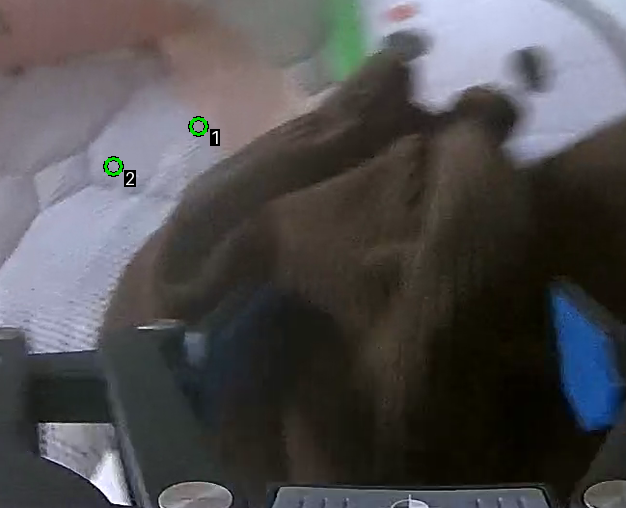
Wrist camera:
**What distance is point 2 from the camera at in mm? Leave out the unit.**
261

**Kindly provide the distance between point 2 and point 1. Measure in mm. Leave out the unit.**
35

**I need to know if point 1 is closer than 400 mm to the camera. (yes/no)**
yes

